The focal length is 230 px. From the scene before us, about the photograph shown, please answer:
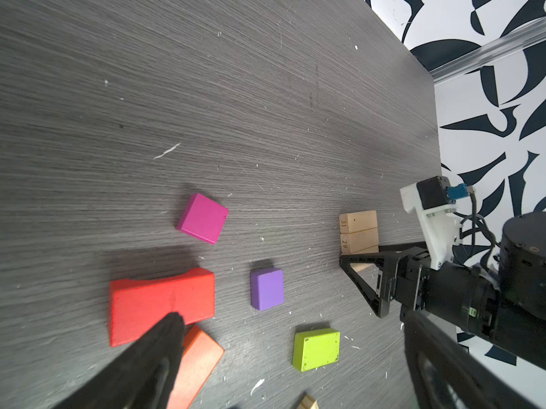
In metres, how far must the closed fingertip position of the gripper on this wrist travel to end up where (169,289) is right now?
0.097

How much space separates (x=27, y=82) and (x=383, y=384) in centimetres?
49.4

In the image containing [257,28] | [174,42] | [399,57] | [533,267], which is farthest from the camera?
[399,57]

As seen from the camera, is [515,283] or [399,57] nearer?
[515,283]

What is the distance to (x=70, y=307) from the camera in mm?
153

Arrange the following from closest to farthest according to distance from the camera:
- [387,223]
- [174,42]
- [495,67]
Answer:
[174,42]
[387,223]
[495,67]

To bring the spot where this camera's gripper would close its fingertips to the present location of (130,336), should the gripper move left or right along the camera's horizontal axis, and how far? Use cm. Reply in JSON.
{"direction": "left", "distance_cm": 9.0}

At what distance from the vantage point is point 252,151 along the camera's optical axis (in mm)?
237

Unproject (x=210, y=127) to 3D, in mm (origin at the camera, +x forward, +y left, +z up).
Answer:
(212, 56, 66)

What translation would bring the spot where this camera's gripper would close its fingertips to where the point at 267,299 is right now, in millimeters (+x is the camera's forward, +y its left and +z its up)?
(122, 12, -35)

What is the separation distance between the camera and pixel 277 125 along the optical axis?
10.19 inches

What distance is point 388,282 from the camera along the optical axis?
0.760ft

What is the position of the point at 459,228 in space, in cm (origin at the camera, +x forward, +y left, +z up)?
(24.8, -21.6, -2.6)

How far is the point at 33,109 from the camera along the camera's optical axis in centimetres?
14.8

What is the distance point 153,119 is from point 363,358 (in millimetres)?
372

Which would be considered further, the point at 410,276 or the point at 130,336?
the point at 410,276

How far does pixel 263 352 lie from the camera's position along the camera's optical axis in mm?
230

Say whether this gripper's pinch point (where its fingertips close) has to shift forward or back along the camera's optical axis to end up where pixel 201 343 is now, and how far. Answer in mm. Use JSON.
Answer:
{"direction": "forward", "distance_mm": 85}

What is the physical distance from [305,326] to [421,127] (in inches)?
20.41

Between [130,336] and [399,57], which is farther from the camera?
[399,57]

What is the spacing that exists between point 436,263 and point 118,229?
284 mm

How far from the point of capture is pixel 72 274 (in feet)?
0.506

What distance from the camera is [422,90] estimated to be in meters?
0.556

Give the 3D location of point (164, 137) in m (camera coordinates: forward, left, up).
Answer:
(0.189, 0.086, 0.051)

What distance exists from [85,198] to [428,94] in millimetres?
743

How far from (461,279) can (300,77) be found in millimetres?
276

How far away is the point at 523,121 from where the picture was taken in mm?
505
